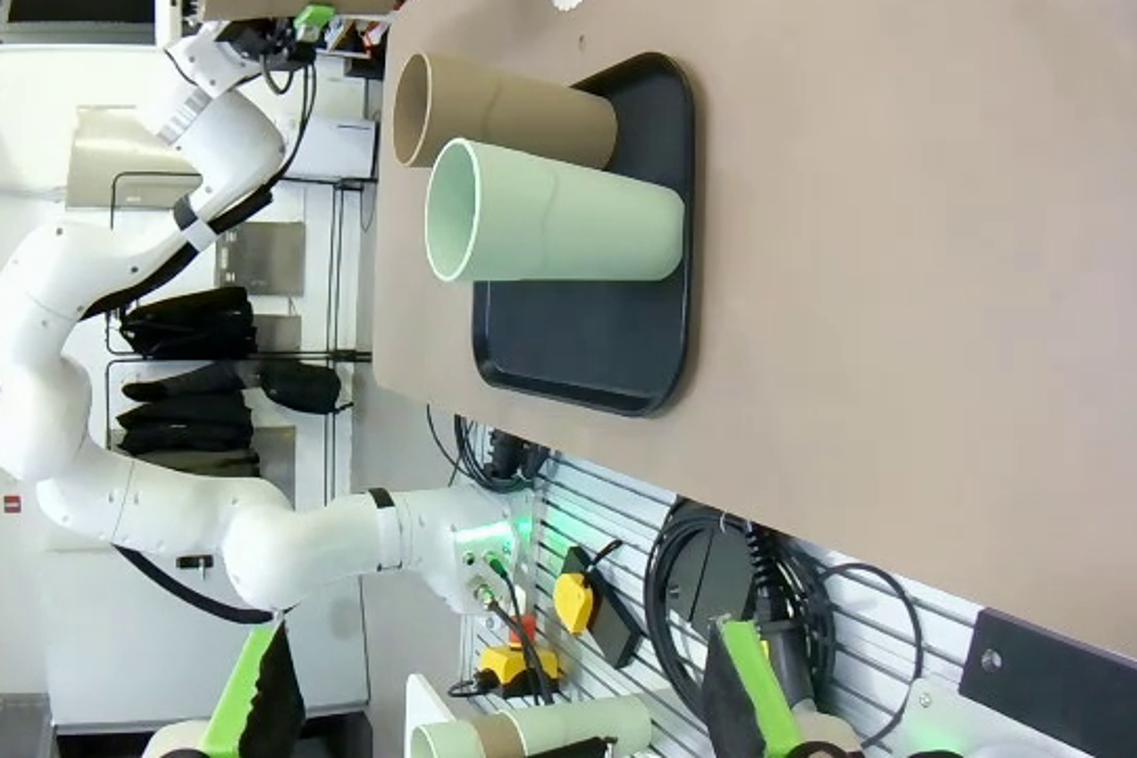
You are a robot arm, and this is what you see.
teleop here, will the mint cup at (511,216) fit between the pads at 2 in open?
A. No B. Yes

A.

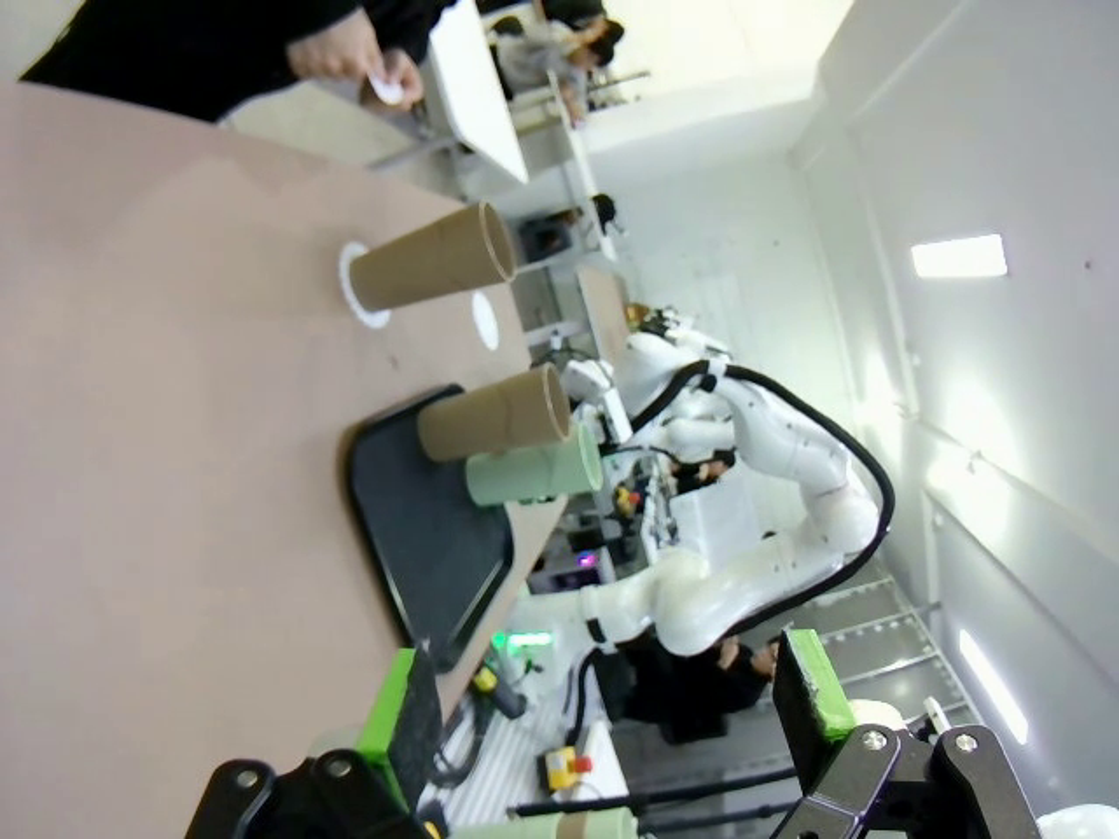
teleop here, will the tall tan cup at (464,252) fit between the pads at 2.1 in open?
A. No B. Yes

A.

